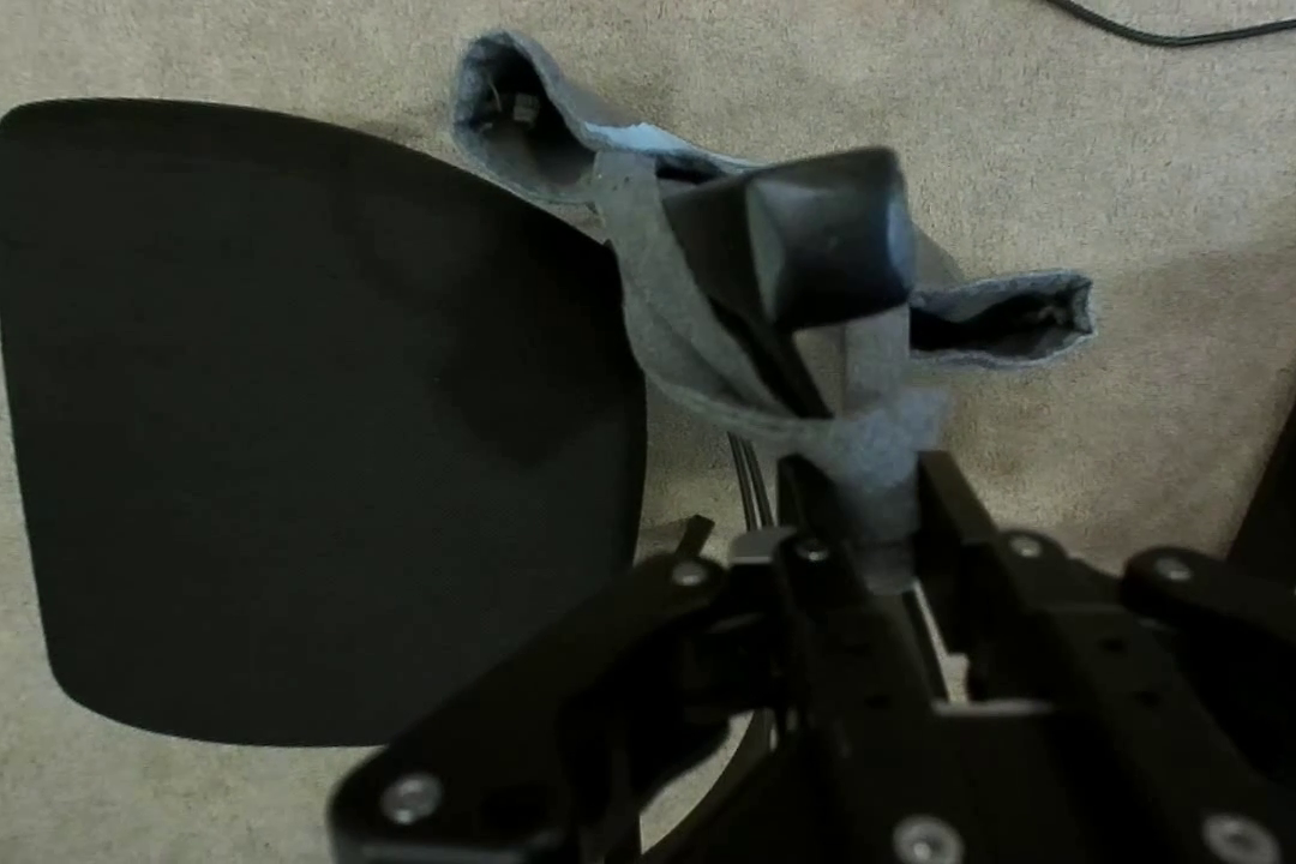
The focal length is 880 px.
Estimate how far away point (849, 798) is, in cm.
7.4
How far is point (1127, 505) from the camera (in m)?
1.061
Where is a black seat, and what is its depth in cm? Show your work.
Pixel: (323, 379)
Edges: (13, 422), (643, 422)
Size in pixels = 643 - 13 = 630 px
True size ≈ 42.0 cm
Depth = focal length × true size / size in pixels = 880 × 42.0 / 630 = 58.7 cm
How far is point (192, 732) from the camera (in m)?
0.652
